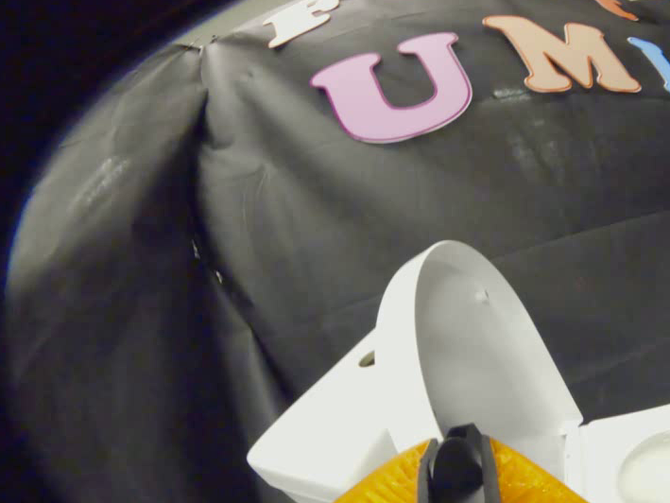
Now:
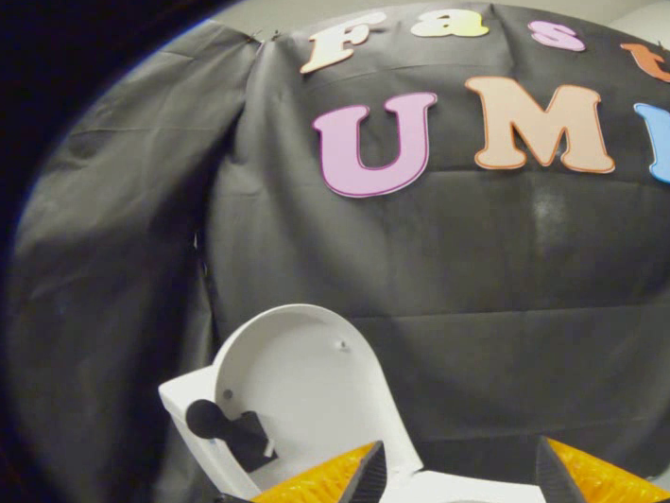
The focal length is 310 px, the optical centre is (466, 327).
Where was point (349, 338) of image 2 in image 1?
[487, 286]
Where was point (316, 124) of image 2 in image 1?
[314, 82]
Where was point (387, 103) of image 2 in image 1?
[400, 47]
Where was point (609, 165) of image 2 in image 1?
[636, 86]
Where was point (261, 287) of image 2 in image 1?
[304, 275]
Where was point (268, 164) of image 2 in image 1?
[263, 136]
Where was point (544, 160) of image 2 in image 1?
[585, 82]
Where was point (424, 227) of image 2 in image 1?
[490, 158]
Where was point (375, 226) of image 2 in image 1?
[429, 168]
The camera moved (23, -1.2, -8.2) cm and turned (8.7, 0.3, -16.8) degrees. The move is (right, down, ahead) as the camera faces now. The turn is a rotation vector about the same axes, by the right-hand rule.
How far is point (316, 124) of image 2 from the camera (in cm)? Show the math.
In image 1: (314, 82)
Lens distortion: too large to triangulate
Estimated depth ≈ 55.2 cm
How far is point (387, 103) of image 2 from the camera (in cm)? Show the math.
In image 1: (400, 47)
Lens distortion: too large to triangulate
Estimated depth ≈ 53.1 cm
